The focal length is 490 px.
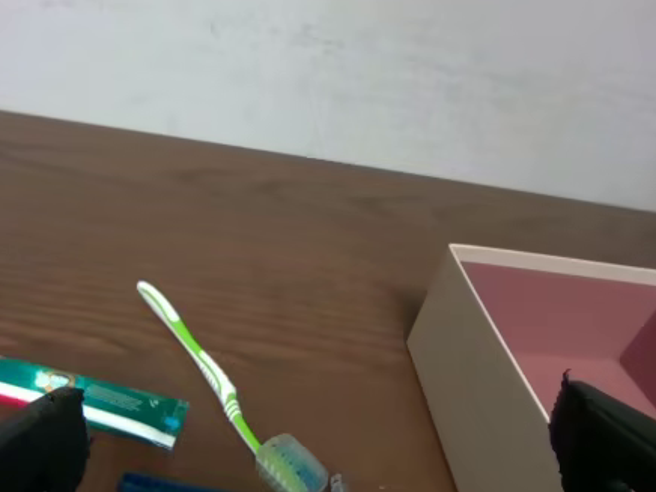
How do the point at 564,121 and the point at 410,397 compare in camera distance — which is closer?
the point at 410,397

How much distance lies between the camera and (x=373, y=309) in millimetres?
399

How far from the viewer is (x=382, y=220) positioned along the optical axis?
527 mm

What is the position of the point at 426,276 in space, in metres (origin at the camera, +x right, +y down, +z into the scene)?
(0.090, 0.028, 0.456)

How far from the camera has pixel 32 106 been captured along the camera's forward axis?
1.771 feet

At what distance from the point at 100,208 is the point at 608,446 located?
0.429m

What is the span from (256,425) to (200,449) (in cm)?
3.5

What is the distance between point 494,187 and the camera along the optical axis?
0.680m

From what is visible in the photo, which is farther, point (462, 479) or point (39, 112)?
point (39, 112)

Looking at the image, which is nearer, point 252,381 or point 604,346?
point 252,381

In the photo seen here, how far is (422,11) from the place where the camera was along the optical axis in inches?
21.22

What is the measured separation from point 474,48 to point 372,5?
134 millimetres

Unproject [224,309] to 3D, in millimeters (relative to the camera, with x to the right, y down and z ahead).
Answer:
(-76, 46, 358)

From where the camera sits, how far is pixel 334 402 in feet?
1.020

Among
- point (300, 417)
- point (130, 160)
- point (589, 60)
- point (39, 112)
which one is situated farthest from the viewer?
point (589, 60)

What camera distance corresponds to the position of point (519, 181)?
0.684m

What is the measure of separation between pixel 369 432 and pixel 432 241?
0.259m

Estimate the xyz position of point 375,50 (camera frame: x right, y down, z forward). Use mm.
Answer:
(54, -224, 557)

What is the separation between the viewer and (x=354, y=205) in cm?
54.2

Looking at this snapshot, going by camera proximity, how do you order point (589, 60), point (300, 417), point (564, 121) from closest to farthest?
point (300, 417)
point (589, 60)
point (564, 121)

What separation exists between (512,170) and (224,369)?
513mm

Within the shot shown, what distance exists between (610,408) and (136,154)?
0.524 metres

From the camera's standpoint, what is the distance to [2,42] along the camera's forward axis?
0.500 metres
